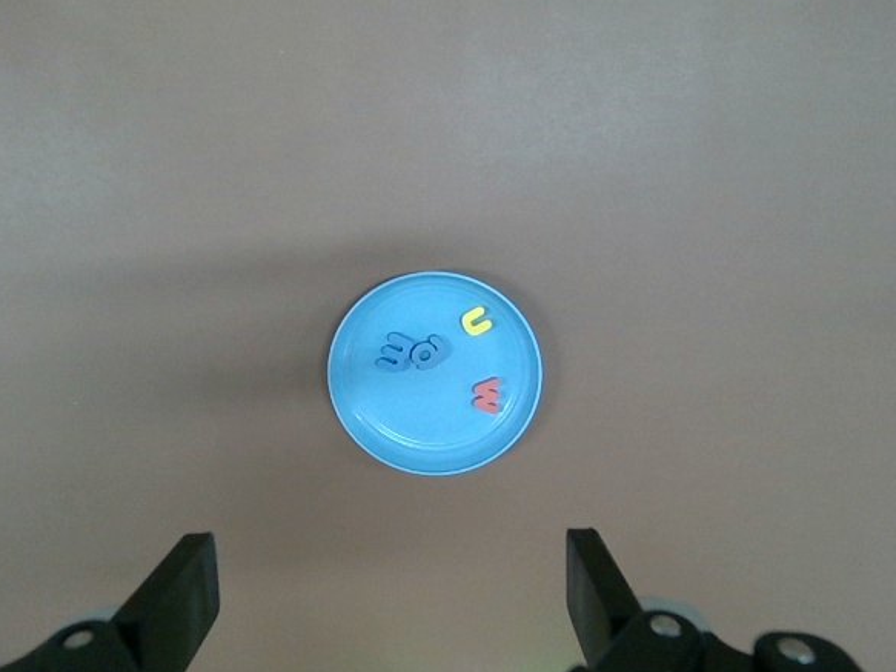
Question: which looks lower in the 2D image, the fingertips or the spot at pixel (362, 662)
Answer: the spot at pixel (362, 662)

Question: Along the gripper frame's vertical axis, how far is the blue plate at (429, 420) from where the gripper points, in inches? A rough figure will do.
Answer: down 3

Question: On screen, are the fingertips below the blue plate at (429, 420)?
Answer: yes

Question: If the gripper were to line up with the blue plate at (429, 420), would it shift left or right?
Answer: right

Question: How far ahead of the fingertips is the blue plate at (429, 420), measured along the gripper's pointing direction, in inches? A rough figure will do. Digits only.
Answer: 16

